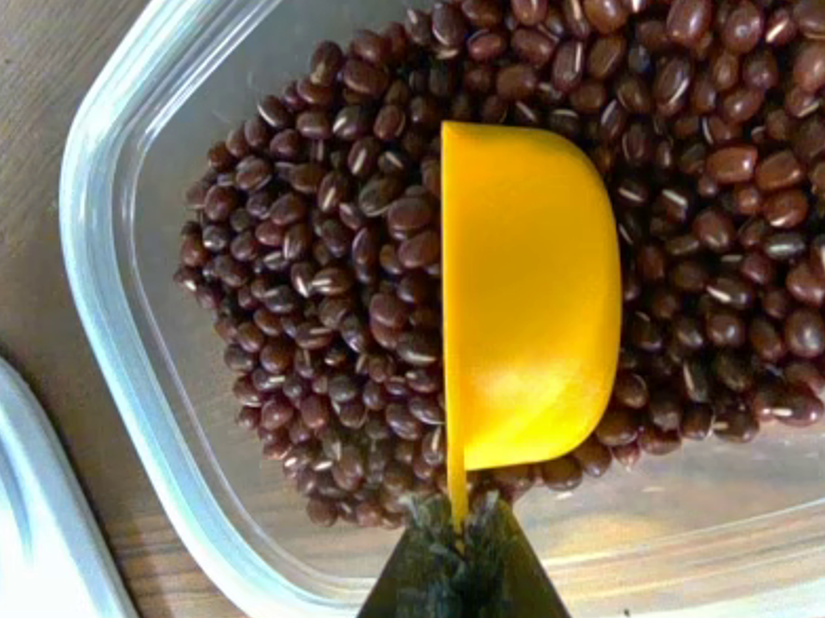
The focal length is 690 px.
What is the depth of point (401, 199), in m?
0.127
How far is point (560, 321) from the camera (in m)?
0.102
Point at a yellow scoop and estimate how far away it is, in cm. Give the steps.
Position in the image: (530, 230)
Edge pixels: (528, 130), (534, 461)
Size in the image = sqrt((534 - 528)^2 + (461 - 130)^2) = 331 px
Physical size ≈ 5.3 cm
Distance from the camera = focal length * physical size / size in the image = 690 * 5.3 / 331 = 11.0 cm
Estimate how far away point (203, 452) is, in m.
0.146
